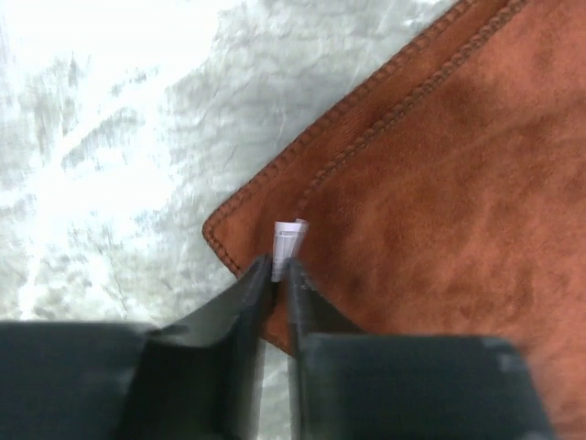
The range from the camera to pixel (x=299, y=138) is 14.8 centimetres.
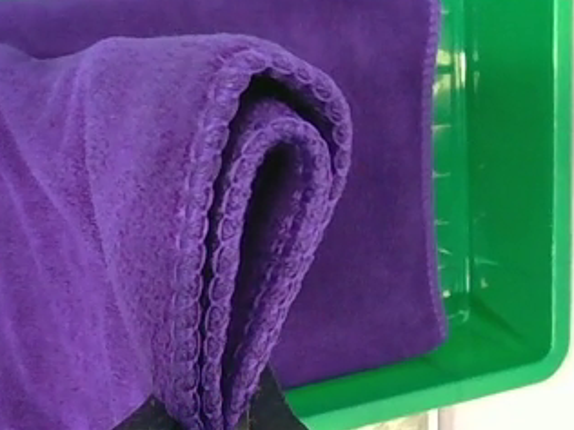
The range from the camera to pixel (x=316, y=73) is 10.8 centimetres.
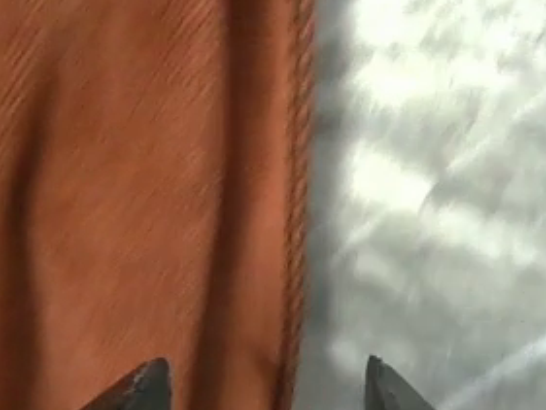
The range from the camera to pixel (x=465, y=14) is 14.2 centimetres.
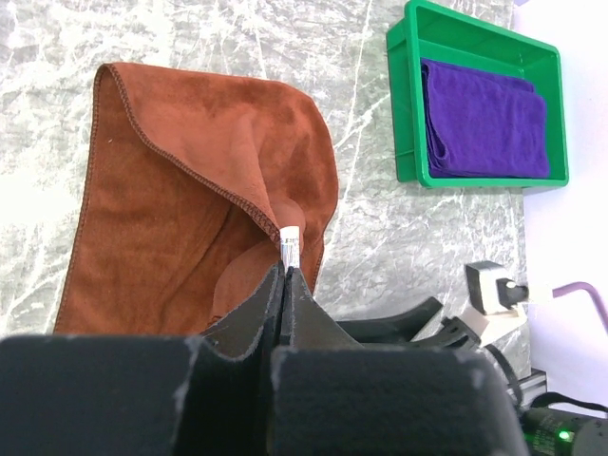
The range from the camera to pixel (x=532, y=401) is 66.7 centimetres.
